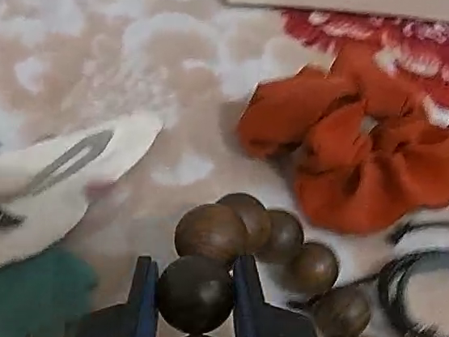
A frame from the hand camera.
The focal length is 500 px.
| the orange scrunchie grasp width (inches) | 2.9 |
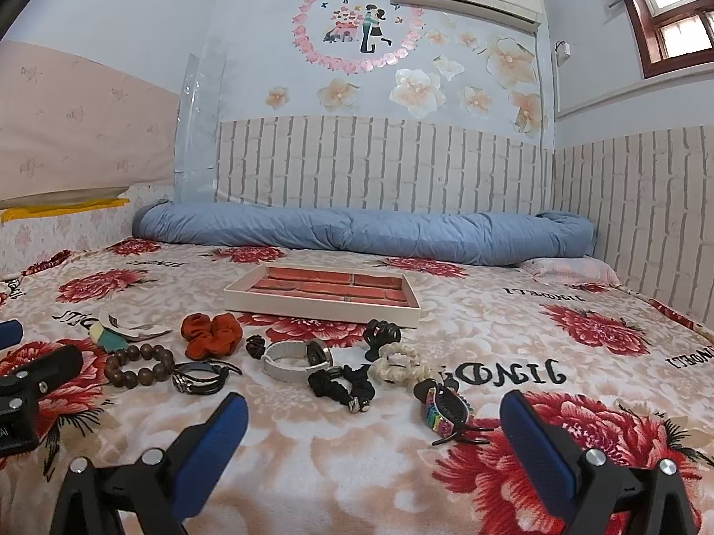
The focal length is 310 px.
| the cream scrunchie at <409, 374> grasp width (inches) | 2.4 |
